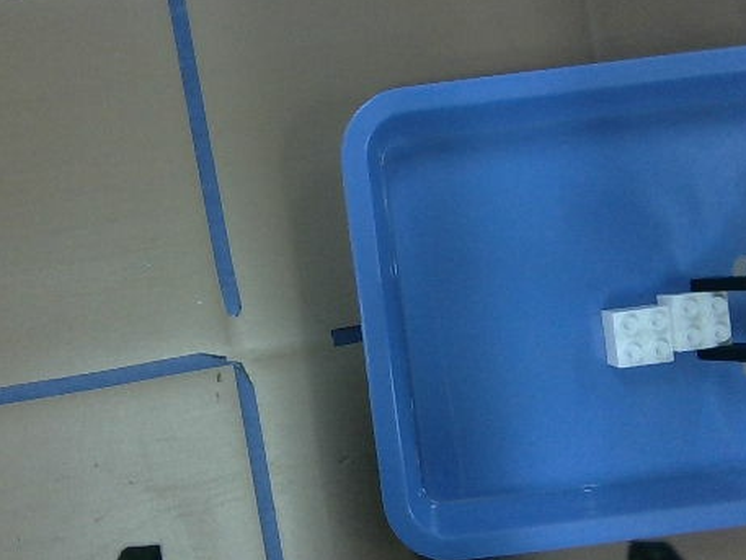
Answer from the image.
Operator: In the left-right direction, how far is the block at x=635, y=330 from the fingers? No need to be exact.
Robot: right: 155 mm
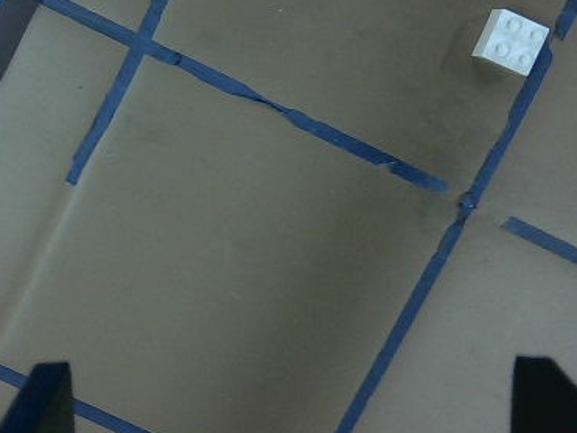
Operator: In the left-right direction, how far is the block from the fingers? No need to be exact.
Robot: right: 158 mm
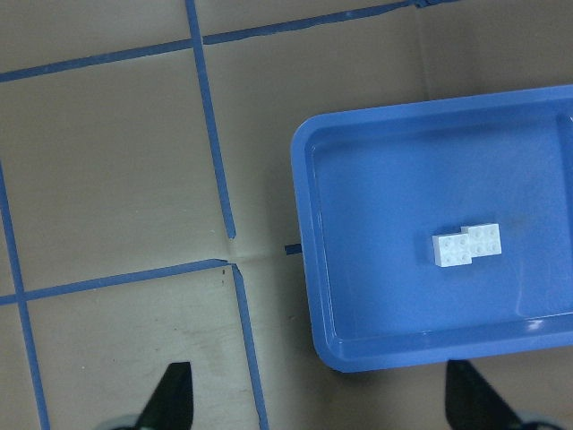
Operator: In the left-right direction, how far is the block at x=450, y=246 from the fingers? No need to be exact.
Robot: right: 156 mm
